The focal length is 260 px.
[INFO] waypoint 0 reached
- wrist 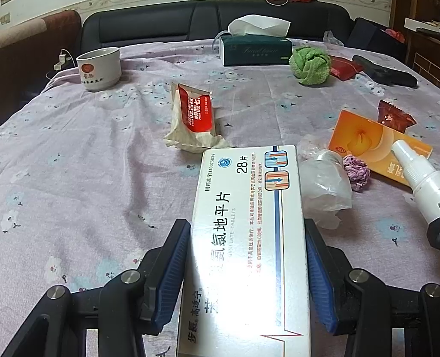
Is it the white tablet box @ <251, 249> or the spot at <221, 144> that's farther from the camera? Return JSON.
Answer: {"value": "spot at <221, 144>"}
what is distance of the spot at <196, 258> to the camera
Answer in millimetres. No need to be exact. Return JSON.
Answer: {"value_mm": 108}
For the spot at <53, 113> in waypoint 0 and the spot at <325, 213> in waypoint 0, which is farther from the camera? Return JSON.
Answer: {"value": "spot at <53, 113> in waypoint 0"}
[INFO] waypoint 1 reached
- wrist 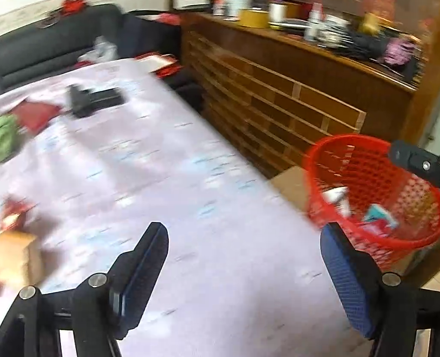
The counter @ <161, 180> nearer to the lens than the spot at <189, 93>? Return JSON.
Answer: {"value": true}
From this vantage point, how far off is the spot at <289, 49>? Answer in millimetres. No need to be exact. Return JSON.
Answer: {"value_mm": 642}
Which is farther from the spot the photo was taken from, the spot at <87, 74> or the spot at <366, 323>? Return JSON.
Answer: {"value": "spot at <87, 74>"}
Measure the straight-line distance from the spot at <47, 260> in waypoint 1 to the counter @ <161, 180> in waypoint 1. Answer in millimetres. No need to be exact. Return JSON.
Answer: {"value_mm": 174}
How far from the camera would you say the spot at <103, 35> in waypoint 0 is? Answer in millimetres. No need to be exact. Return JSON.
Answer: {"value_mm": 1442}
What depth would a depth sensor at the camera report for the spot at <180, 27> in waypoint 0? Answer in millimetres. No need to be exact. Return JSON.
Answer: {"value_mm": 1377}
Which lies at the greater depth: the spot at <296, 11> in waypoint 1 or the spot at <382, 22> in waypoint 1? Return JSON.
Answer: {"value": "spot at <296, 11> in waypoint 1"}
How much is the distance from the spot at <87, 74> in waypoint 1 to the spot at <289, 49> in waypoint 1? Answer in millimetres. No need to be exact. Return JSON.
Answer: {"value_mm": 546}
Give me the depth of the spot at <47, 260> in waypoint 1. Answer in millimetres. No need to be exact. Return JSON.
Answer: {"value_mm": 231}
